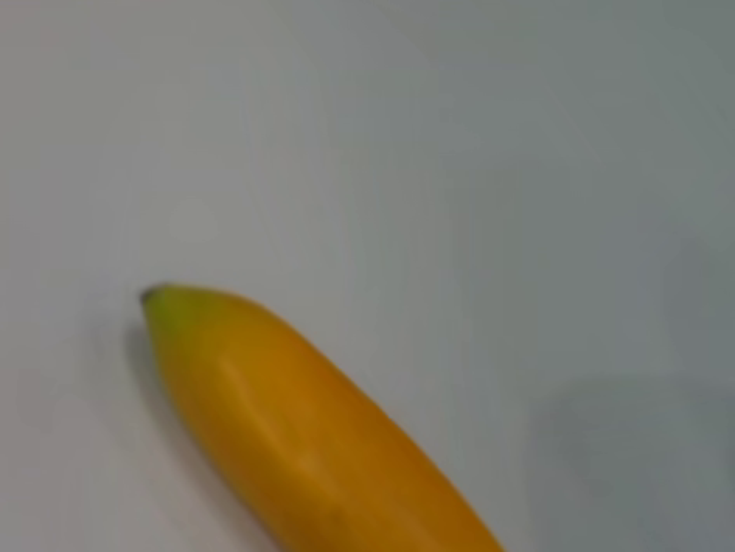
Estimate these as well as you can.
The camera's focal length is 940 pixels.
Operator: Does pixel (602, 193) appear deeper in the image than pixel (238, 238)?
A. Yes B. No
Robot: A
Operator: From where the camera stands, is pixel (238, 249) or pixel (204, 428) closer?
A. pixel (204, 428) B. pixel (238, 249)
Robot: A
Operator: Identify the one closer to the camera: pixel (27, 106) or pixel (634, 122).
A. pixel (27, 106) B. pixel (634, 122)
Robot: A
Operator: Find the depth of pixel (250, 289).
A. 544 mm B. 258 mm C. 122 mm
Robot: B
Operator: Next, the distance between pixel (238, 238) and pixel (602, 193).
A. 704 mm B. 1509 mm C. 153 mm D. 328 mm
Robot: C
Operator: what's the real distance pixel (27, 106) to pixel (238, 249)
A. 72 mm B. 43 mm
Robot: A
